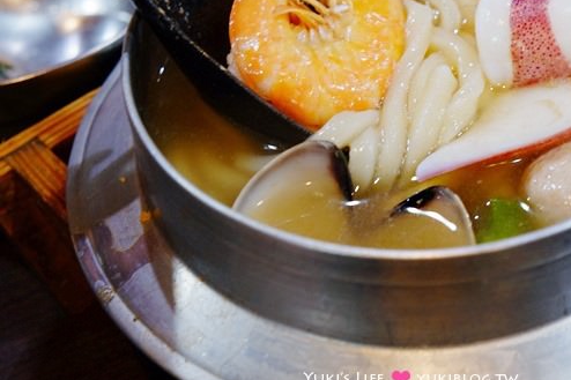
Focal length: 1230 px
Need the clam's length. In centimetres, please. Tell me briefly. -> I'd guess 5.7 centimetres.
need distance the clam at pixel (341,216) to the white squid slice at pixel (528,123)
In centimetres, please. Tell me briefly. -> That's roughly 5.6 centimetres.
